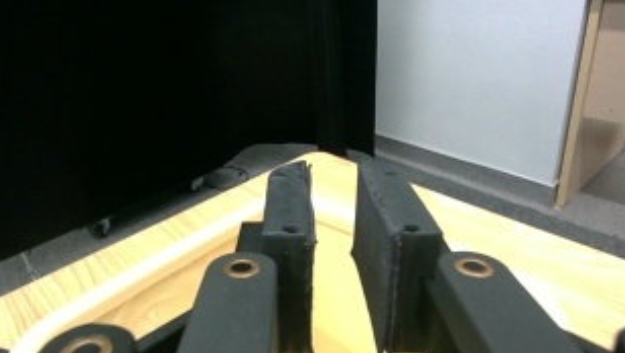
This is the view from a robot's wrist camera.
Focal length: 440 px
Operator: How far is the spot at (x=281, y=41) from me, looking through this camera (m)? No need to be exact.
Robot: 1.72
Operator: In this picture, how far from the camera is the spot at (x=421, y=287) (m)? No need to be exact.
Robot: 0.08
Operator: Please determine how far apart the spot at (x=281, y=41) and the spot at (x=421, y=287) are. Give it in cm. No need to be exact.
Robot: 174
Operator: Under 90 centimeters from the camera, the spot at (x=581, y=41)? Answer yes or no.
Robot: No
